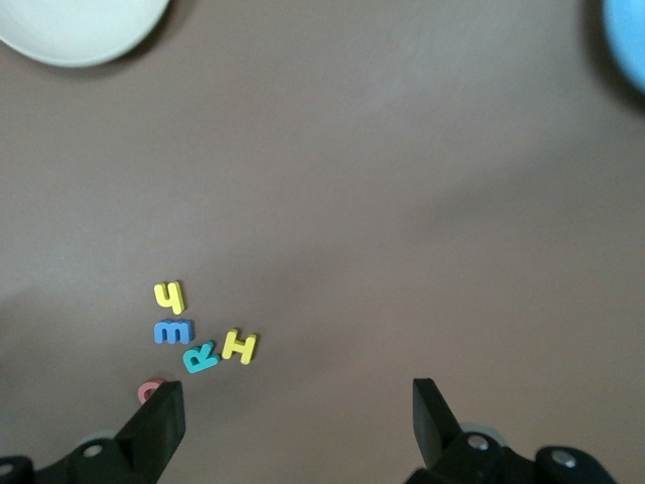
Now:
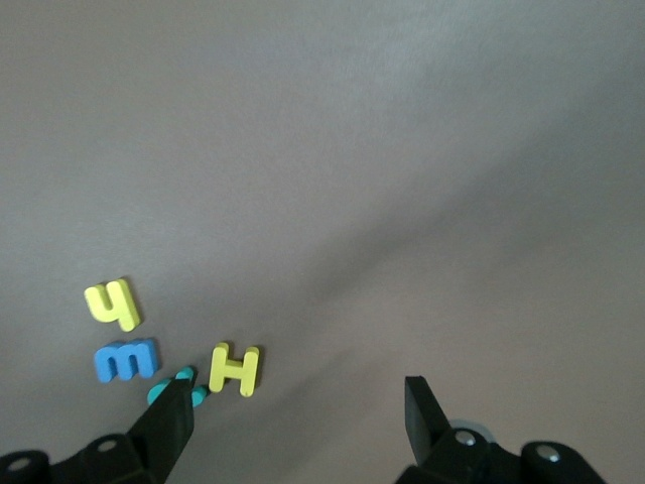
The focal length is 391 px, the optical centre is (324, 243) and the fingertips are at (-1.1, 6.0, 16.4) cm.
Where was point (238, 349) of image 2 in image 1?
[243, 334]
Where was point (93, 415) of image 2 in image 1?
[148, 361]
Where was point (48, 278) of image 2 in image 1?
[132, 275]
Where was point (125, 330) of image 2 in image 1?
[175, 313]
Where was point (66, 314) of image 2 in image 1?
[140, 298]
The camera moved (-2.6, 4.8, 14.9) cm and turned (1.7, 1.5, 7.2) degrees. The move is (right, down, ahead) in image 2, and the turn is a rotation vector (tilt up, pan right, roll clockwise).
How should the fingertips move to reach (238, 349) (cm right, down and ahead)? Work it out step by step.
Same point in image 1: (243, 334)
Lens distortion: small
Without the rotation = (243, 334) rotated by (-1.7, -1.5, -7.2) degrees = (245, 357)
Disparity in y = 357 − 349 = 8 px, too small to triangulate
Estimated depth ≈ 25.9 cm
Right of the camera = (x − centre x) × depth ÷ focal length = (238 − 324) × 25.9 ÷ 391 = -5.7 cm
Down from the camera = (y − centre y) × depth ÷ focal length = (349 − 243) × 25.9 ÷ 391 = 7.0 cm
From the fingertips = (right, down, depth) − fingertips = (-5.7, 7.0, 25.9) − (-1.1, 6.0, 16.4) = (-4.6, 1.0, 9.5) cm
If I closed now, would that point be between the fingertips? no
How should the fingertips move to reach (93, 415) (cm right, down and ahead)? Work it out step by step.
Same point in image 1: (148, 361)
Lens distortion: small
Without the rotation = (148, 361) rotated by (-1.7, -1.5, -7.2) degrees = (151, 398)
Disparity in x = 151 − 93 = 58 px
Pixels from centre = 151 − 324 = -173 px
Depth = (focal length × move right − pixels from centre × move ahead) ÷ disparity = (391 × (-2.6) − (-173) × 14.9) ÷ 58 = (-1016.6 − (-2577.7)) ÷ 58 = 1561.1 ÷ 58 = 26.9 cm
Right of the camera ≈ -16.1 cm
Down from the camera ≈ 12.0 cm
From the fingertips = (right, down, depth) − fingertips = (-16.1, 12.0, 26.9) − (-1.1, 6.0, 16.4) = (-15.0, 6.0, 10.5) cm
If I closed now, would that point be between the fingertips? no
